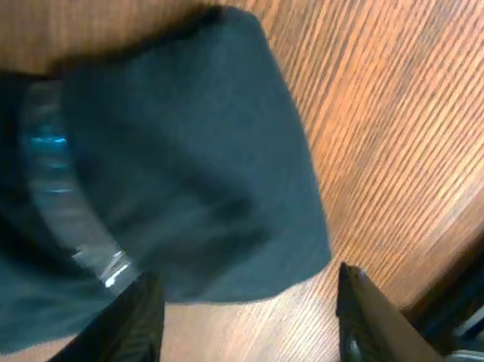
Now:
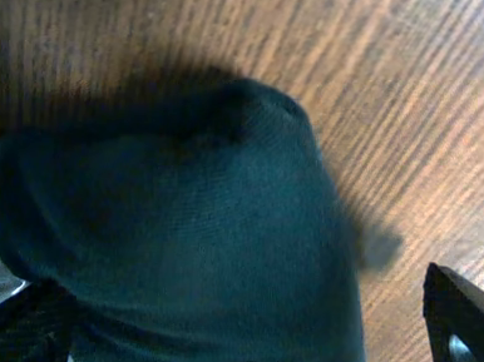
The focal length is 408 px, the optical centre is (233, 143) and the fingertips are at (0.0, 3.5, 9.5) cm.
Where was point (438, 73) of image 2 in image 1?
[331, 3]
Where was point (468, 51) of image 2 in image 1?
out of view
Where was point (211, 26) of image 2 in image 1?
out of view
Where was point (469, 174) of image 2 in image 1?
[367, 72]
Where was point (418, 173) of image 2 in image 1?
[334, 75]
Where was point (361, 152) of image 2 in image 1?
[294, 65]
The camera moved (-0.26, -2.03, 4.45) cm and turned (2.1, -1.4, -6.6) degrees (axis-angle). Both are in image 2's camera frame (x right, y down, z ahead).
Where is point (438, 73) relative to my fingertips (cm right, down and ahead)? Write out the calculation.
Same point in image 1: (331, 3)
Lens distortion: small
With the camera's turn undone = (331, 3) rotated by (-2.1, 1.4, 6.6) degrees = (355, 31)
Shift in x = 355 - 438 = -83 px
Pixels from centre = 355 - 233 = 122 px
Depth = (focal length * move right - pixels from centre * move ahead) / shift = (408 * (-0.26) - 122 * 4.45) / (-83) = (-106.08 - 542.9) / (-83) = -648.98 / (-83) = 7.8 cm
Right of the camera = (x - centre x) * depth / focal length = (438 - 233) * 7.8 / 408 = 3.9 cm
Down from the camera = (y - centre y) * depth / focal length = (73 - 143) * 7.8 / 408 = -1.3 cm
From the fingertips = (right, down, depth) - fingertips = (3.9, -1.3, 7.8) - (0.0, 3.5, 9.5) = (3.9, -4.8, -1.7) cm
Between the fingers? no
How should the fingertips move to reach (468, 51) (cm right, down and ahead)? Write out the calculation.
Same point in image 1: out of view, so can't triangulate
Depth ≈ 7.5 cm
Right of the camera = (x - centre x) * depth / focal length = (468 - 233) * 7.5 / 408 = 4.3 cm
Down from the camera = (y - centre y) * depth / focal length = (51 - 143) * 7.5 / 408 = -1.7 cm
From the fingertips = (right, down, depth) - fingertips = (4.3, -1.7, 7.5) - (0.0, 3.5, 9.5) = (4.3, -5.2, -2.0) cm
Between the fingers? no
